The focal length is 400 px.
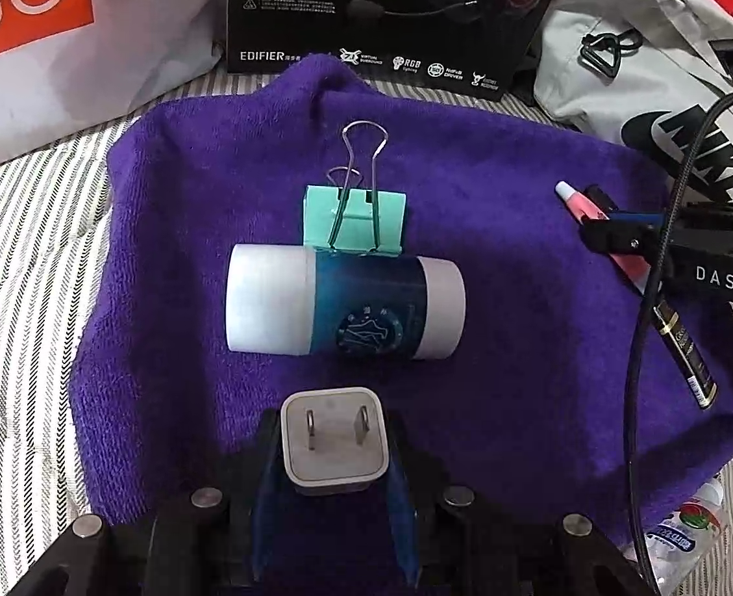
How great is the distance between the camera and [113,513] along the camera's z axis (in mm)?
73

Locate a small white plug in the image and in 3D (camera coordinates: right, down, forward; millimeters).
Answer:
(334, 440), at (-8, 37, 100)

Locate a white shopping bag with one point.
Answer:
(30, 18)

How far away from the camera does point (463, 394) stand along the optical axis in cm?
14.8

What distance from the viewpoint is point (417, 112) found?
18.4 centimetres

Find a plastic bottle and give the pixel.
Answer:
(680,531)

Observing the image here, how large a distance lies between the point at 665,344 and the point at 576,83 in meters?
0.200

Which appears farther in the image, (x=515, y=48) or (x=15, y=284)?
(x=515, y=48)

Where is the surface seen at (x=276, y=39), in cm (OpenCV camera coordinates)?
(-5.3, -16.5, 21.1)

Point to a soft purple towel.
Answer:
[498,323]

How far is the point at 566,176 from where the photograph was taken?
0.227 meters

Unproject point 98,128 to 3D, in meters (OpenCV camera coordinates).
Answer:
(-0.156, -0.105, 0.182)

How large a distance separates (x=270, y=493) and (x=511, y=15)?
0.979 ft

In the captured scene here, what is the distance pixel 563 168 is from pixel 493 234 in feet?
0.282

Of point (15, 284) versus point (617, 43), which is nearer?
point (15, 284)

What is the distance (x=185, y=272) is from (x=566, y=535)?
14.5cm

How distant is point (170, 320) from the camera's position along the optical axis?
12.2 centimetres

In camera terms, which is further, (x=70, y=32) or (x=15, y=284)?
(x=15, y=284)

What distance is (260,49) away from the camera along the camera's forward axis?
8.42 inches

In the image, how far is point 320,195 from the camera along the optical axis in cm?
15.5

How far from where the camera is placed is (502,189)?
21.3cm
